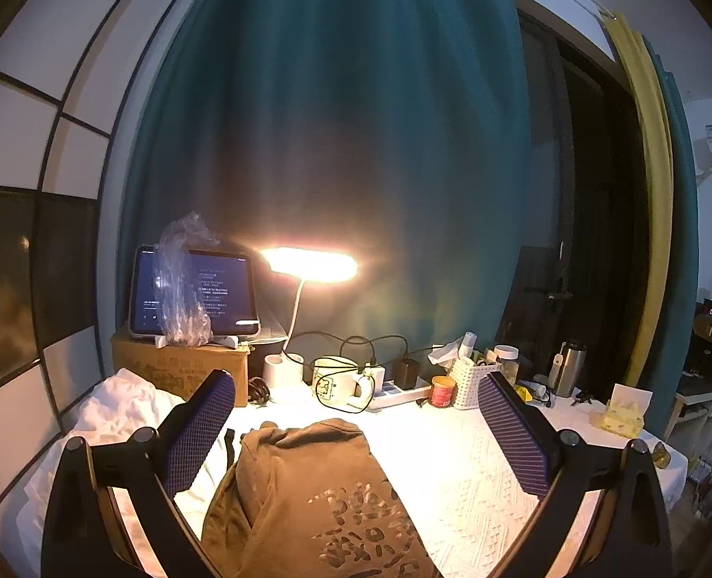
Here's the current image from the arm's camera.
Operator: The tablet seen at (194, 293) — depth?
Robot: 457 millimetres.
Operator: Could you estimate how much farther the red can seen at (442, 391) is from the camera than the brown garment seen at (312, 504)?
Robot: Around 330 millimetres, I think.
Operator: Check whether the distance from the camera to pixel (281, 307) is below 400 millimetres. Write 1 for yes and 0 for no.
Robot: 0
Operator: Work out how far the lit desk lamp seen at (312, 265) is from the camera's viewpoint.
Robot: Depth: 491 millimetres.
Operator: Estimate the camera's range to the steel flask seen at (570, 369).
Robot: About 631 millimetres from the camera.
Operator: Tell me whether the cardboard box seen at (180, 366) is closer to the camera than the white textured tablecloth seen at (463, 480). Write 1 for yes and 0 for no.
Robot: 0
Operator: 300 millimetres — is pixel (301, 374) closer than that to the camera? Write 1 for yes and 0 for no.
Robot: 0
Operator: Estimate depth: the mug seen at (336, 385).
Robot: 584 millimetres or so.
